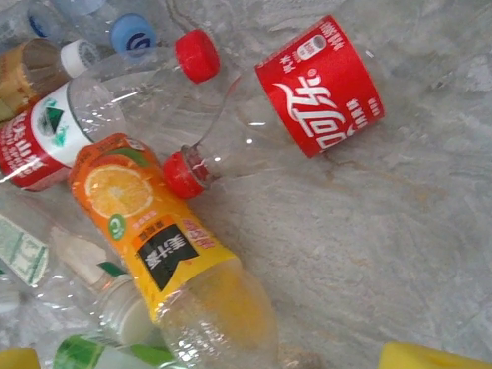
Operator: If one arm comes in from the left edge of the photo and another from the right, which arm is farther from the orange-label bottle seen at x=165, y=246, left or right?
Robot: Right
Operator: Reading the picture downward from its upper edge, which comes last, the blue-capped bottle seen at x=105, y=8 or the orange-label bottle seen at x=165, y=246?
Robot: The orange-label bottle
